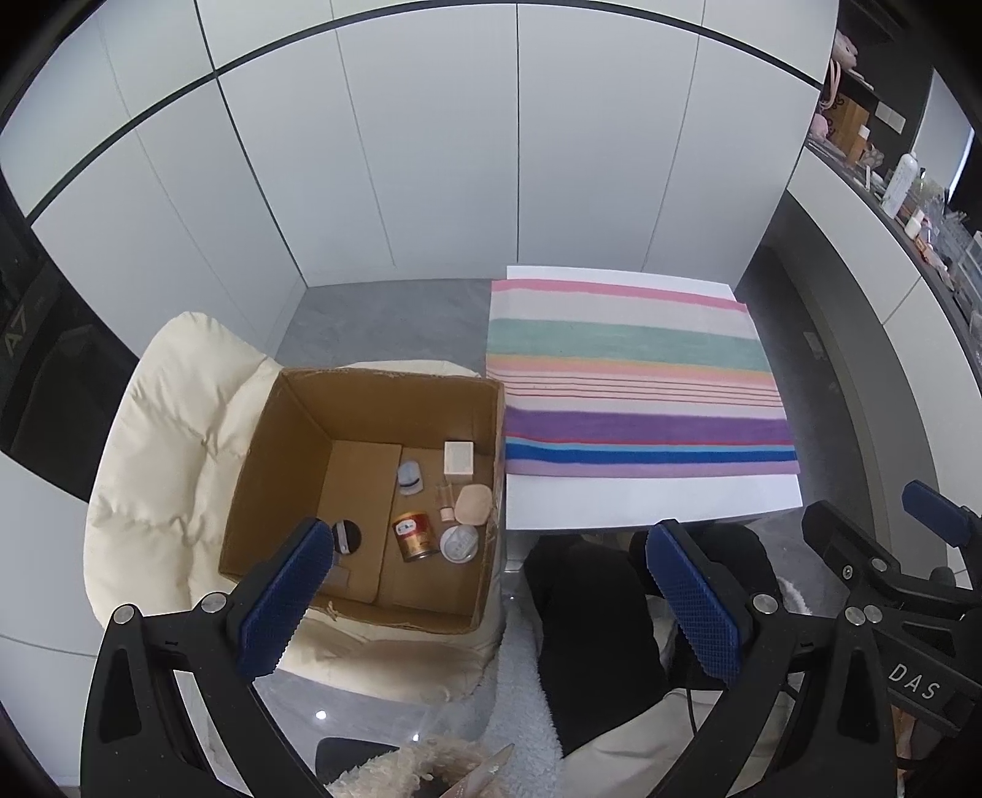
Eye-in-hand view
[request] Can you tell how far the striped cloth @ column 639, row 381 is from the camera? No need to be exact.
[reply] Approximately 24 in.
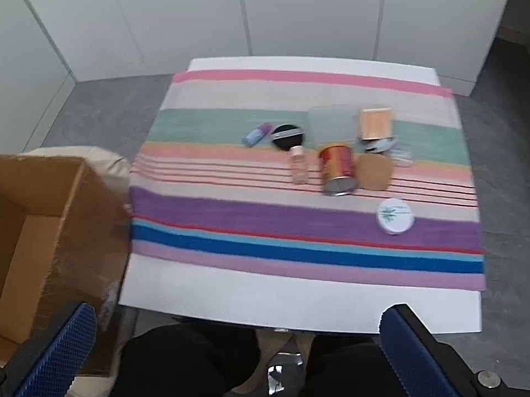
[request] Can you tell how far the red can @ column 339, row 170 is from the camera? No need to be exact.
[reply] Approximately 19 in.
